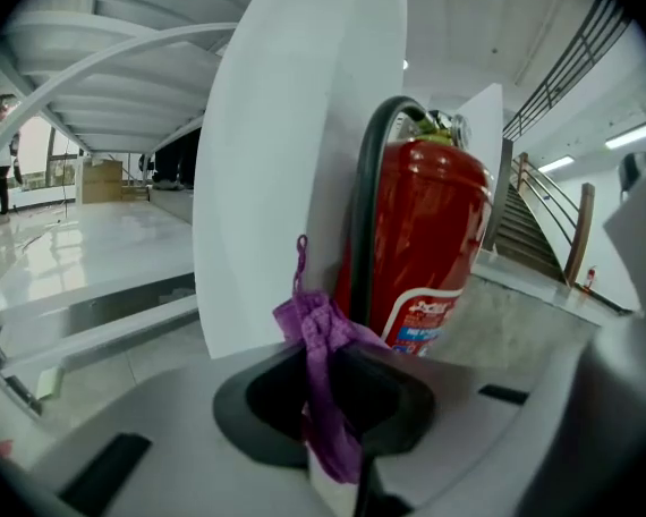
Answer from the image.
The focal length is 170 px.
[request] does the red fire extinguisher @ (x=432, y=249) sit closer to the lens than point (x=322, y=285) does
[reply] Yep
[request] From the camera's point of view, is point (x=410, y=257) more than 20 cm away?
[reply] Nope
